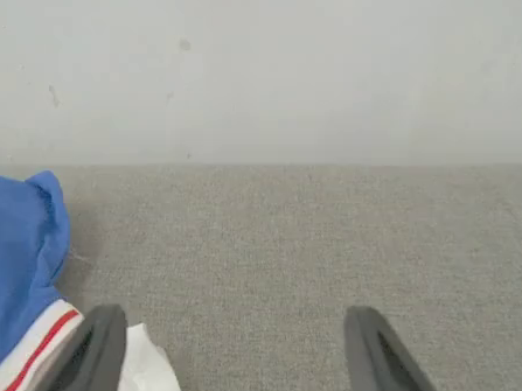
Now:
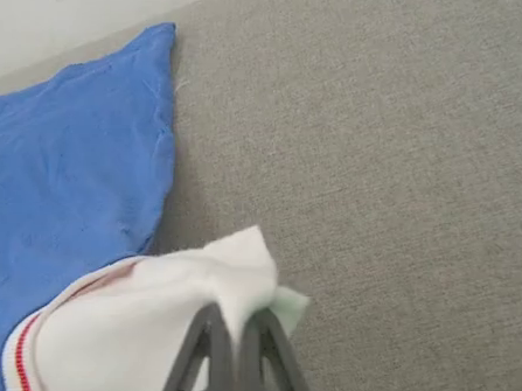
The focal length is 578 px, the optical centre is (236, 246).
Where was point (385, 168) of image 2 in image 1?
out of view
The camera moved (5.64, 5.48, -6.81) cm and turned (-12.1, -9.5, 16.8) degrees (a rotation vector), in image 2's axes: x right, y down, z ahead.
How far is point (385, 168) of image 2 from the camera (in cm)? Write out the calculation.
Match in image 1: out of view, so can't triangulate
Estimated depth ≈ 28.5 cm
